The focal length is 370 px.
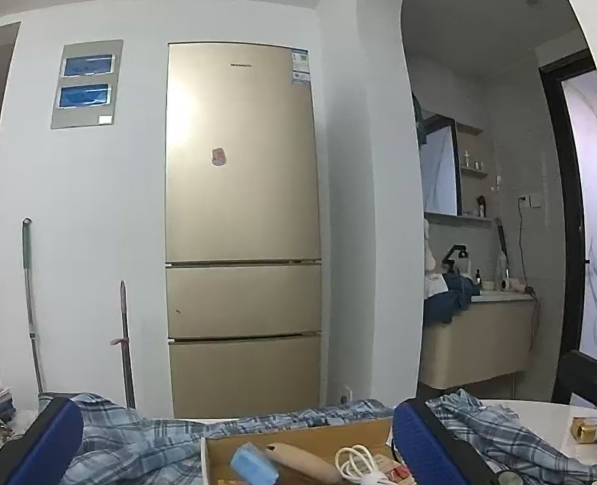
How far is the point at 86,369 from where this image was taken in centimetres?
145.3

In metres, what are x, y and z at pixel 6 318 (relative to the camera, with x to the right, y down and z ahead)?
(-1.370, 0.326, 1.341)

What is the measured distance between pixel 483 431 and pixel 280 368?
3.009 ft

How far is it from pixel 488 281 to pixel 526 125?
101.3cm

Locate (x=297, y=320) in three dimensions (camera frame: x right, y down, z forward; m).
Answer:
(-0.002, 0.264, 1.246)

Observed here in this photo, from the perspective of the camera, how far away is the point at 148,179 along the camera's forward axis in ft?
5.249

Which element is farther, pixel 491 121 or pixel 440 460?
pixel 491 121

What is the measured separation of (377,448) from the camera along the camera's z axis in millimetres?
410

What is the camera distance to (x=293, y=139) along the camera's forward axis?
1.280m

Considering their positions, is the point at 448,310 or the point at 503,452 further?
the point at 448,310

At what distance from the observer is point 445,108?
2.129 m

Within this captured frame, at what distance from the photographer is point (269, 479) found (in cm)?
27.5

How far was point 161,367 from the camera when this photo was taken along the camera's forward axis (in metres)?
1.563

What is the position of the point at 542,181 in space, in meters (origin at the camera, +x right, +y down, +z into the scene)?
(1.465, -0.405, 1.868)

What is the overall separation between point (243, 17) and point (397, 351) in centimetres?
185.0

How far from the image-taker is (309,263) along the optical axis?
1.271 meters

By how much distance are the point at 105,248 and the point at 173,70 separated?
2.802ft

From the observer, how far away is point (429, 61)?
2140 millimetres

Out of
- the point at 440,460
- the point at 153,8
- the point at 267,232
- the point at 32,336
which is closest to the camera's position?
the point at 440,460

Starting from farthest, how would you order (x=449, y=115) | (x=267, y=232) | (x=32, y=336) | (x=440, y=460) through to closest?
(x=449, y=115), (x=32, y=336), (x=267, y=232), (x=440, y=460)

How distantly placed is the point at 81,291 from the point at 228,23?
1.584 m

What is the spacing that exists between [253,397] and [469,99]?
2.248 meters

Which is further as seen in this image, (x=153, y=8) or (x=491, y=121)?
(x=491, y=121)
